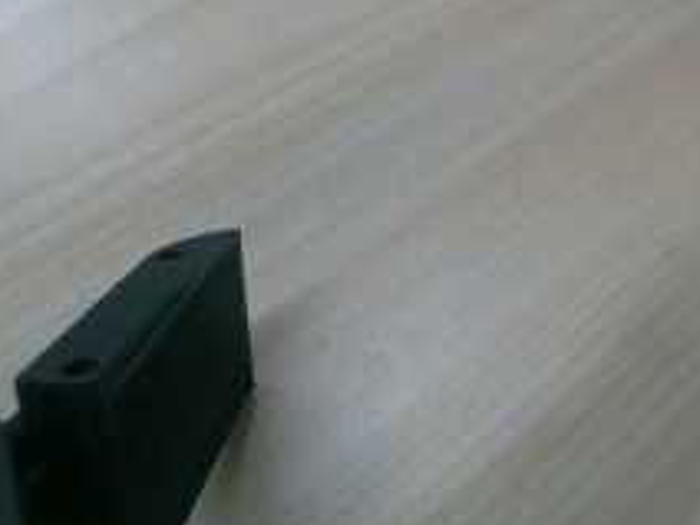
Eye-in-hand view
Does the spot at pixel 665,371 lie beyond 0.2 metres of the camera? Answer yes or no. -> No
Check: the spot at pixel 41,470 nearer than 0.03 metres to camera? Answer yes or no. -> No
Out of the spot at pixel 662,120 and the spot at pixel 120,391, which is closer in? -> Closer: the spot at pixel 120,391
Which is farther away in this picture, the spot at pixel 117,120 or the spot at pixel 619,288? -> The spot at pixel 117,120 is further away.
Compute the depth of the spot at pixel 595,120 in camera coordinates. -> I'd estimate 0.128 metres.
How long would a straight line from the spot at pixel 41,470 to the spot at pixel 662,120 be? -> Somewhere around 0.113 metres.
